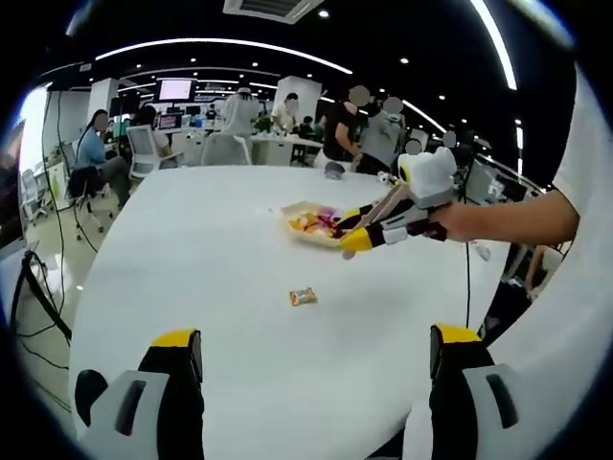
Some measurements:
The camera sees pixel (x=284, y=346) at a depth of 24.3 cm.
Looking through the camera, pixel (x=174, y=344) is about 7.2 cm away.
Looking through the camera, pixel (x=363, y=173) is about 159.8 cm away.
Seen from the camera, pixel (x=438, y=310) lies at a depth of 34.5 cm.
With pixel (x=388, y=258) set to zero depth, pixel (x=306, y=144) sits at 259.9 cm.
